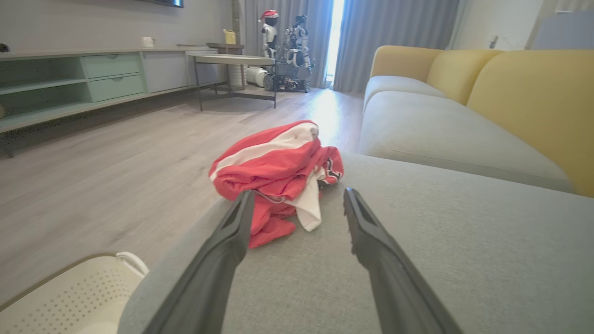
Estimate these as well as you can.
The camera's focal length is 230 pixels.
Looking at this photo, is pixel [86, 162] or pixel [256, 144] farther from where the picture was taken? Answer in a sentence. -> Pixel [86, 162] is farther.
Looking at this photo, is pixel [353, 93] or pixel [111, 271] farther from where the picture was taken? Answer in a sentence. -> Pixel [353, 93] is farther.
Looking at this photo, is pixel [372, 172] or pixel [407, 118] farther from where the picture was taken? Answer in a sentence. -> Pixel [407, 118] is farther.
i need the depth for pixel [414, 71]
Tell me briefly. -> Depth: 254.2 cm.
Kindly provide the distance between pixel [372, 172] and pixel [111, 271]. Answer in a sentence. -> My estimate is 63.7 cm.
